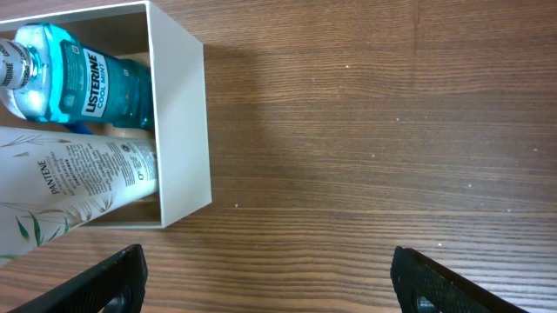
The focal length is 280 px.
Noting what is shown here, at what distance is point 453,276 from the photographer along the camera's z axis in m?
0.070

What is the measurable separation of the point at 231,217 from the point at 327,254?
0.116 metres

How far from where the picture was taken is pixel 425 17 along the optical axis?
0.283 metres

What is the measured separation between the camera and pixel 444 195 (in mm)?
288

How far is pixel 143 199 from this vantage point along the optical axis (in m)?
0.343

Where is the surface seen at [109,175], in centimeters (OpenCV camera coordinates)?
(-11.6, 1.4, 19.6)

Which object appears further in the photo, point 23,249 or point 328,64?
point 328,64

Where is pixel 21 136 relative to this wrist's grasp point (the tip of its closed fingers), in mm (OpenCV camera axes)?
(-145, -46, 64)

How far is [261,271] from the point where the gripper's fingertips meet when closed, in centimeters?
25.1

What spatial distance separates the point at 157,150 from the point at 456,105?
286mm

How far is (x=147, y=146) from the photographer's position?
0.246m

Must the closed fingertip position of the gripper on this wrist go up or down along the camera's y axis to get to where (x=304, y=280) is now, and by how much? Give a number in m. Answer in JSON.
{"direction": "down", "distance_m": 0.106}

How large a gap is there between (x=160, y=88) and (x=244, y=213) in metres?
0.165

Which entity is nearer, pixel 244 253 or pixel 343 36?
pixel 343 36

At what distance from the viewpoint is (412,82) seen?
0.945ft

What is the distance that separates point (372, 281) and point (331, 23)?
28.1 cm

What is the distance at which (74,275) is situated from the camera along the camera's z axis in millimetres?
369

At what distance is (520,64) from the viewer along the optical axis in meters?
0.271

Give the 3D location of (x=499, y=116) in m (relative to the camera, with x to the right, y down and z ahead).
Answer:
(0.221, -0.038, 0.276)

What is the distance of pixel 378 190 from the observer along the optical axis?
0.981 ft

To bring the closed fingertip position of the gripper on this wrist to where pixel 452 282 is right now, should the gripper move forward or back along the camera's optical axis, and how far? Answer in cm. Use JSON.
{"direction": "back", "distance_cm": 2.8}

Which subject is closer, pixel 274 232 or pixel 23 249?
pixel 23 249

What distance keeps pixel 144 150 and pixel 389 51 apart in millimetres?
257

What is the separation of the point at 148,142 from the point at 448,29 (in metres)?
0.311

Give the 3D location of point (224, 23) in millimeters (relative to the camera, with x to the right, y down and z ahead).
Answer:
(-59, -150, 319)
